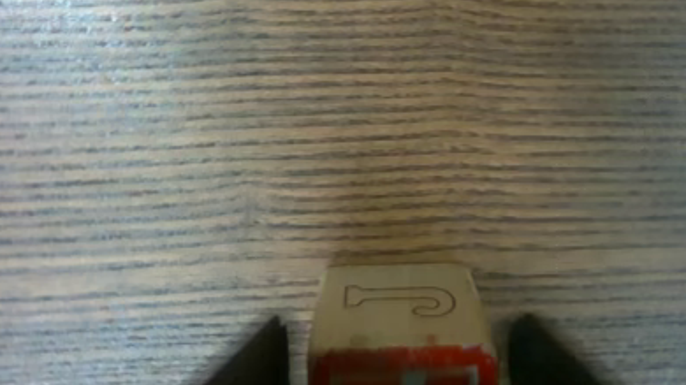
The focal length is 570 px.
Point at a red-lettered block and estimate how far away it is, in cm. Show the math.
Position in the image: (400, 347)
Endpoints: (310, 359), (495, 359)
Size in the image = 495 - 310 = 185 px
Real size ≈ 2.8 cm
Depth = focal length · real size / size in the image = 570 · 2.8 / 185 = 8.6 cm
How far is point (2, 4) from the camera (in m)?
0.103
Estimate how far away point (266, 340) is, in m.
0.083
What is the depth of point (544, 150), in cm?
11.4
